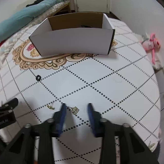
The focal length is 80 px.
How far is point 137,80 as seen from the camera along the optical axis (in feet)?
0.46

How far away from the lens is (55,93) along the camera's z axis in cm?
13.8

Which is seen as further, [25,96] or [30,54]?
[30,54]

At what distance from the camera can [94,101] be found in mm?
130

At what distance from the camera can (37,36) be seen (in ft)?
0.40

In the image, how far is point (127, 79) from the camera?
143mm

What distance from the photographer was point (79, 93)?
5.38 inches

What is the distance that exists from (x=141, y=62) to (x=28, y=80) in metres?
0.29

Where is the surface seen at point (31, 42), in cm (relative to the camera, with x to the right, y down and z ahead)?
(-19.2, -15.6, 22.4)

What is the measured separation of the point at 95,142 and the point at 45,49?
0.720ft

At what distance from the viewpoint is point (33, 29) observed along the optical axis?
0.28 metres

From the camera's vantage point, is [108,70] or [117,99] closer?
[117,99]

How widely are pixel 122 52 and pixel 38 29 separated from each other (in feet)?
0.73

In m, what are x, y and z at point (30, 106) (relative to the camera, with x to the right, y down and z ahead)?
(-0.106, 0.051, 0.128)

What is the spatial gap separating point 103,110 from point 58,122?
0.08 meters

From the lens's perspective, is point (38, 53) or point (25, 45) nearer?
point (38, 53)

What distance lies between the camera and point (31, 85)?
0.15m
